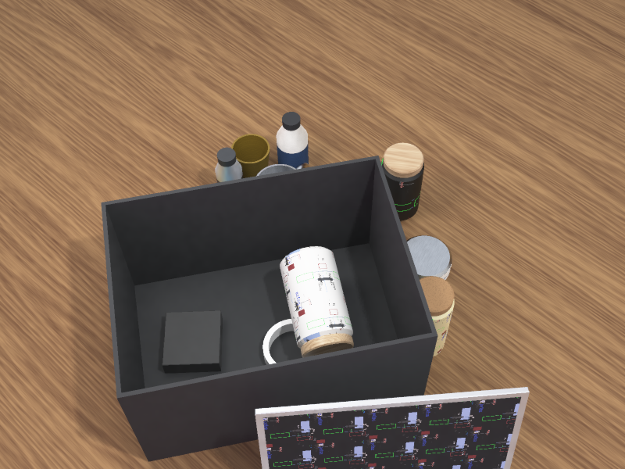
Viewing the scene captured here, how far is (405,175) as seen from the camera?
1319 mm

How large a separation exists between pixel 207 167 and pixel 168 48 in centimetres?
32.0

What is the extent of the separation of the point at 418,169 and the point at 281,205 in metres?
0.229

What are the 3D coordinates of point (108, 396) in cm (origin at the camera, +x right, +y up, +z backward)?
(-30.2, -24.0, -124.6)

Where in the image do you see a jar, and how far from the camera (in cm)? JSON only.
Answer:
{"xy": [316, 301], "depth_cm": 120.1}

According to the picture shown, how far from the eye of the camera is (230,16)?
1.720 meters

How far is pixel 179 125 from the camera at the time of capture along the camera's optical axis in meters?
1.551

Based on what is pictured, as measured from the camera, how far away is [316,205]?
1.278 meters

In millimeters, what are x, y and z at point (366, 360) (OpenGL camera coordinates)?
(69, -160, -1067)

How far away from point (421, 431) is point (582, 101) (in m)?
0.805

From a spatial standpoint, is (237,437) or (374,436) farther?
(237,437)

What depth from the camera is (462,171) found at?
1481 millimetres

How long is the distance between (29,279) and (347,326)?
1.765 feet

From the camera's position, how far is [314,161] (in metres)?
1.498

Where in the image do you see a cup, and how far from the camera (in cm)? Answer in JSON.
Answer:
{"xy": [251, 152], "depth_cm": 145.7}

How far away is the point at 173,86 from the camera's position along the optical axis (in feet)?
5.275

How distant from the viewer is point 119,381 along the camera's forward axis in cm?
102.1

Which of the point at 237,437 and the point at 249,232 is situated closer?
the point at 237,437

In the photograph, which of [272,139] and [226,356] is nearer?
[226,356]
